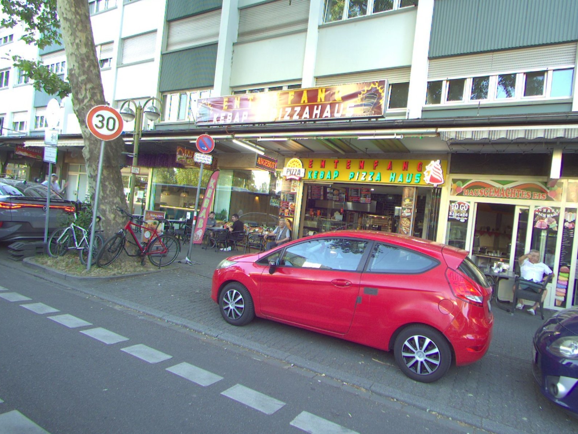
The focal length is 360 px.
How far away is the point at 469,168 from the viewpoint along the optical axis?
8659 millimetres

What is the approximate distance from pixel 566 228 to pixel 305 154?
7092 mm

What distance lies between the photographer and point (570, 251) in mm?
7471

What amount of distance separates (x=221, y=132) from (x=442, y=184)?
20.7 ft

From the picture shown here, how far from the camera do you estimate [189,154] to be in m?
12.2

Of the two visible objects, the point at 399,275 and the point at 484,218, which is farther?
the point at 484,218

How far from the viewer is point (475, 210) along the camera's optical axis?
8593mm

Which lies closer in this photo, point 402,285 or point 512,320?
point 402,285

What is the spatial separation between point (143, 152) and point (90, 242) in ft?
29.6

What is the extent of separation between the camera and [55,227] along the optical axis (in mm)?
8834

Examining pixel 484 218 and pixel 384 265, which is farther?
pixel 484 218

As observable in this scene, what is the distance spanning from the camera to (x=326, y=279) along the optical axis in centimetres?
419

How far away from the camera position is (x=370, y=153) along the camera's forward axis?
10.1 meters

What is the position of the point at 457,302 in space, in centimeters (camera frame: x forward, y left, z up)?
(353, -172, -84)

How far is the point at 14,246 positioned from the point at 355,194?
34.0 feet

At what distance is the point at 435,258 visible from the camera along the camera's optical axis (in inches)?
151

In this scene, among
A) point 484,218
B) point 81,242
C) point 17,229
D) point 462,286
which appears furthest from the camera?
point 484,218

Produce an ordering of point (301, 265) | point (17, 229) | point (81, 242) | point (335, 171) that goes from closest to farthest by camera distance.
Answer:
point (301, 265), point (81, 242), point (17, 229), point (335, 171)

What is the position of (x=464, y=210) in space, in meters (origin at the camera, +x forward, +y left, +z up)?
(8.66, -4.39, 0.15)

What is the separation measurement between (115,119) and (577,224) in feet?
31.8

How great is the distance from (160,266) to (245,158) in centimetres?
576

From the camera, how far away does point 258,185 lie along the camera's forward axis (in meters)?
12.5

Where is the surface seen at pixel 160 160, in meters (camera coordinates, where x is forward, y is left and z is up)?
(14.80, 5.16, 2.19)
